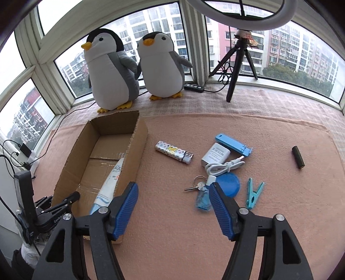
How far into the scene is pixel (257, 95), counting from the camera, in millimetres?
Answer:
351 millimetres
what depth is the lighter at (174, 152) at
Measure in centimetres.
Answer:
26.1 centimetres
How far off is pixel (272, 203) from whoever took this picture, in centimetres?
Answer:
17.3 centimetres
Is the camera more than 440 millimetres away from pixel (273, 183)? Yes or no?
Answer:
No
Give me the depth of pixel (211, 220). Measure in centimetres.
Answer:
18.5 centimetres
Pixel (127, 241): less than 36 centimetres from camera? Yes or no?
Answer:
Yes
